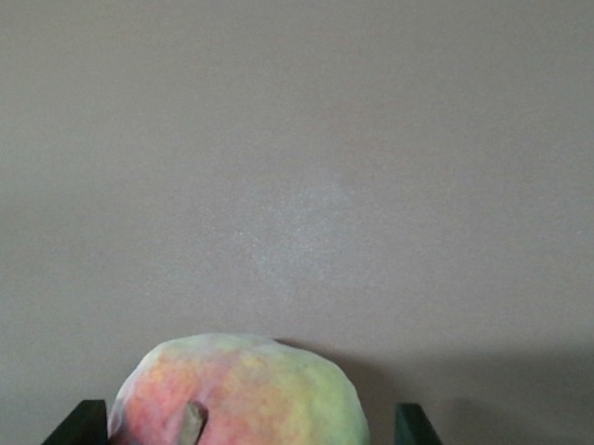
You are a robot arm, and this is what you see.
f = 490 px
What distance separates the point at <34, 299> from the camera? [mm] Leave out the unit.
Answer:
234
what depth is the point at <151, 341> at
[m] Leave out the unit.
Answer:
0.213
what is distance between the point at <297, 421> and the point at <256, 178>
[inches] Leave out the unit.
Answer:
4.4
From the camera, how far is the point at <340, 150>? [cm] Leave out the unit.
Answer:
20.6
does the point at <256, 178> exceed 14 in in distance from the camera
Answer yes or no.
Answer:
No
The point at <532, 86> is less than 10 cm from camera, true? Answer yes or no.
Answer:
No
